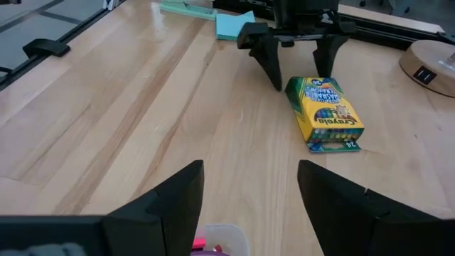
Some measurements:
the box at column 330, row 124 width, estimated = 7.5 cm
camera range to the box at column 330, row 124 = 27.6 cm
